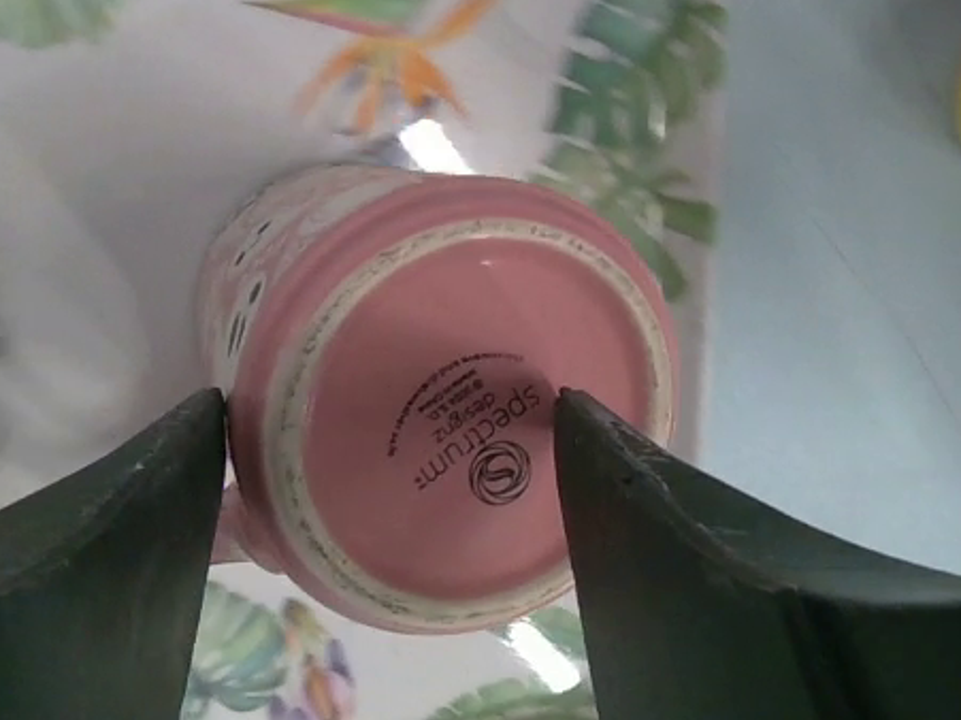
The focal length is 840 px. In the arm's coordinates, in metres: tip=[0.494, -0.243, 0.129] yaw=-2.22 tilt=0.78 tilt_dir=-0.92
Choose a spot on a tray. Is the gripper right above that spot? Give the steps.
Tray: pixel (20, 45)
Spot straight below the gripper: (389, 407)
Error right in the picture ≈ -0.074 m
Error up in the picture ≈ 0.078 m
Picture right, in the arm's axes = (cos(yaw), sin(yaw)) = (cos(-2.22), sin(-2.22)) = (-0.605, -0.797)
Picture up, in the arm's axes = (-sin(yaw), cos(yaw)) = (0.797, -0.605)
Move = error right · picture right + error up · picture up = -0.074 · (-0.605, -0.797) + 0.078 · (0.797, -0.605) = (0.107, 0.012) m
New position = tip + move = (0.494, -0.243) + (0.107, 0.012) = (0.601, -0.231) m
Distance to move = √(0.107² + 0.012²) = 0.108 m
Lined up (within 0.02 m)? 0.108 ≥ 0.02, so no
